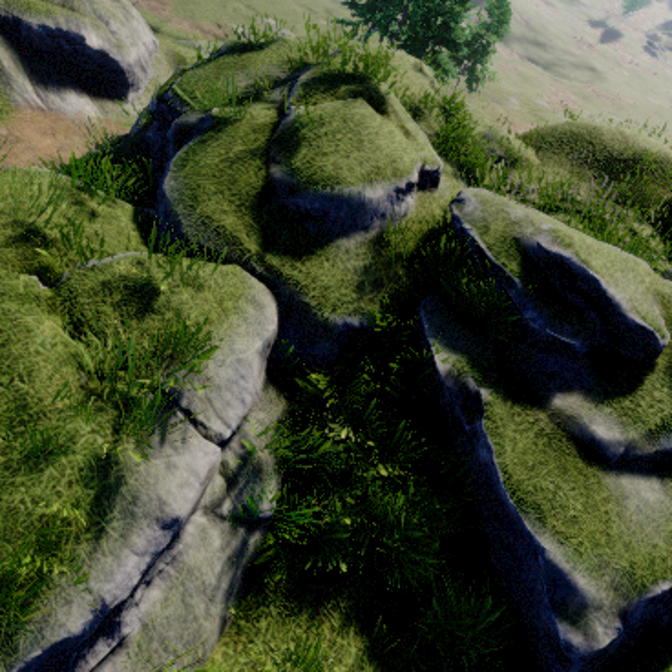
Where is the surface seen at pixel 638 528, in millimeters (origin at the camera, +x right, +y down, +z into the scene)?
(3425, 2145, 6478)

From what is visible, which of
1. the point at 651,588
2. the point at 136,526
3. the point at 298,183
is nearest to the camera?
the point at 136,526

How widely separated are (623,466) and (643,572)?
1211 mm

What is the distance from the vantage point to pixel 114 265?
20.5 ft

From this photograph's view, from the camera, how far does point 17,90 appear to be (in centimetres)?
1746

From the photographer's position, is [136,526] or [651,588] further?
[651,588]

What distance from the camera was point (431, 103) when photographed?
12.1 meters

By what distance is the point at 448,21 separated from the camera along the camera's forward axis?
109 feet

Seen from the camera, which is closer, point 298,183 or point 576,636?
point 576,636

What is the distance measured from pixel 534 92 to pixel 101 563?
71186 millimetres

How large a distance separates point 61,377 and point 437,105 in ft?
32.8

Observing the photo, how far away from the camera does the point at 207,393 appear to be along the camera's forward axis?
6271mm

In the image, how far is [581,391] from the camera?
720 cm

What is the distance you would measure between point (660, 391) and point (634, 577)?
2323 mm

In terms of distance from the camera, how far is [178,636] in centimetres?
602

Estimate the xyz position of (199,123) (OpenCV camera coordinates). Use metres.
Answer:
(-2.13, -3.43, 9.30)

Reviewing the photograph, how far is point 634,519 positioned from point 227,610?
4559 millimetres

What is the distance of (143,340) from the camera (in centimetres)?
587

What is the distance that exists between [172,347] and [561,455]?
14.9ft

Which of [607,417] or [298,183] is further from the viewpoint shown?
[298,183]

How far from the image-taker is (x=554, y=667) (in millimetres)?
6131

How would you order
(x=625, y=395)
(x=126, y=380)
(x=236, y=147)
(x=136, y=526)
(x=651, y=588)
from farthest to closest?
(x=236, y=147)
(x=625, y=395)
(x=651, y=588)
(x=126, y=380)
(x=136, y=526)

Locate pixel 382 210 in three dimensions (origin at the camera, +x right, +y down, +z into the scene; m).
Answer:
(0.72, -1.89, 8.52)
